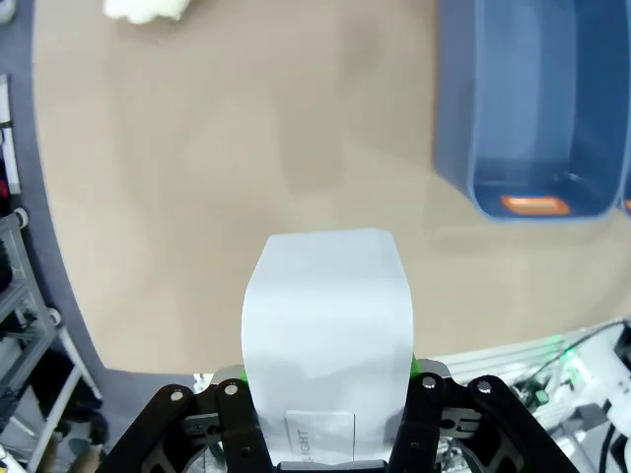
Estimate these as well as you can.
- lens-to-pixel (580, 102) distance: 0.310 m
- range pixel (94, 381) to pixel (580, 102): 2.084 m
- farther one between pixel (258, 347) and pixel (273, 191): pixel (273, 191)
- pixel (94, 381) depth value: 1.509 m
- pixel (46, 413) distance to camera: 1.265 m
- depth at pixel (519, 364): 0.688 m
- pixel (520, 85) observed depth: 0.310 m
